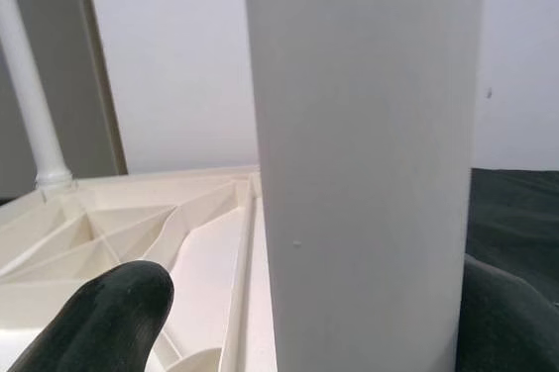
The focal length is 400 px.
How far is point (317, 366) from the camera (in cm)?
6.7
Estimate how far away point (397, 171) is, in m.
0.06
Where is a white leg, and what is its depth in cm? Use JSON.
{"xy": [365, 86], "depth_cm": 5.3}
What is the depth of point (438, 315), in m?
0.06
